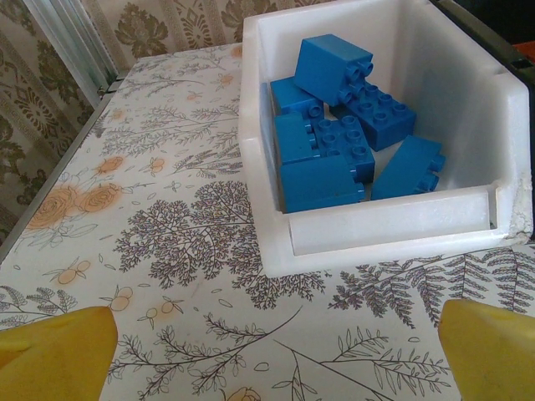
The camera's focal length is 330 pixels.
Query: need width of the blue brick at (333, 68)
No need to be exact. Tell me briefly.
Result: Approximately 49 mm.
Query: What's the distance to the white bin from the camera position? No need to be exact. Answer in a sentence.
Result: The white bin sits about 156 mm away.
